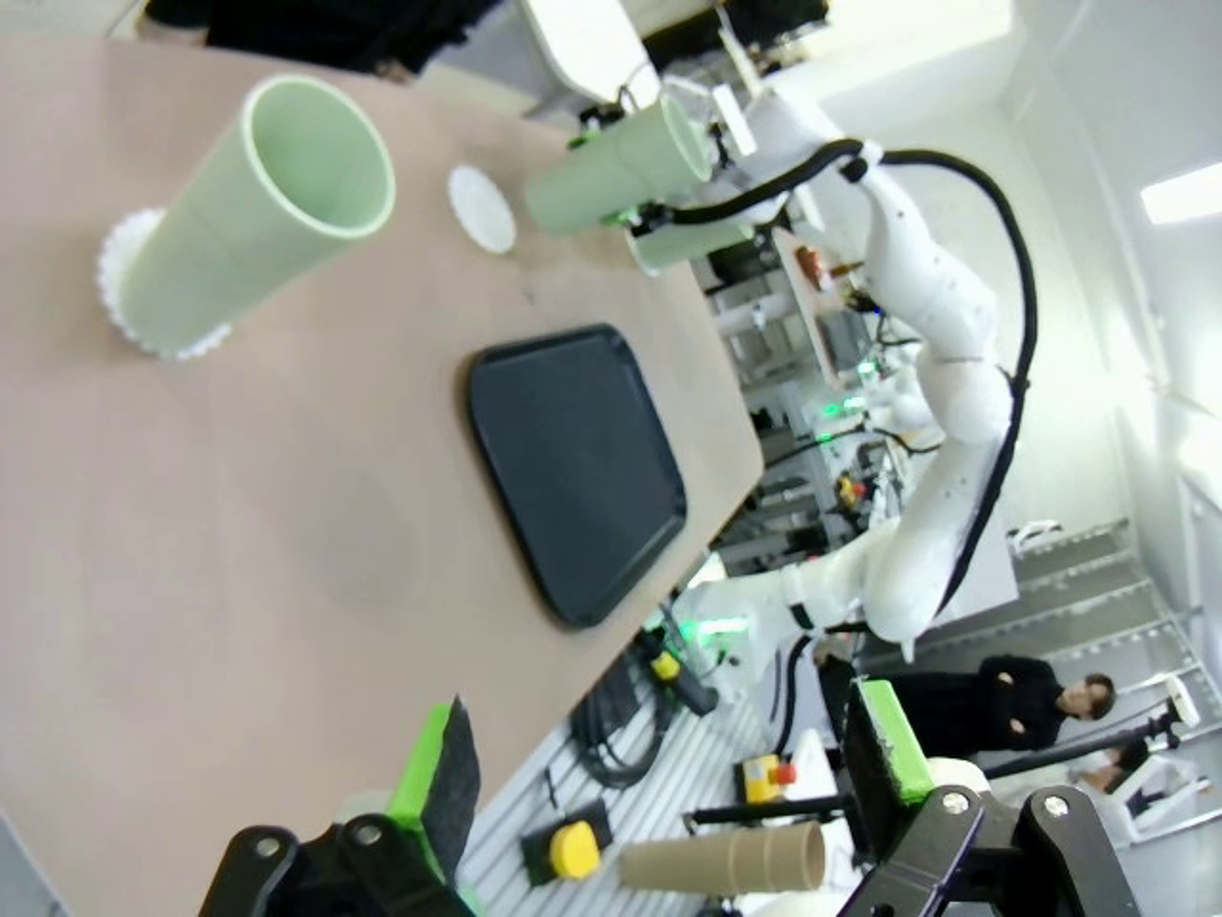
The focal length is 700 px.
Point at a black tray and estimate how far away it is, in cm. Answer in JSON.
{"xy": [569, 434], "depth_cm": 68.9}
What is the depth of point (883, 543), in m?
0.97
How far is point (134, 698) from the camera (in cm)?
27.2
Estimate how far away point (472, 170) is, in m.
0.66
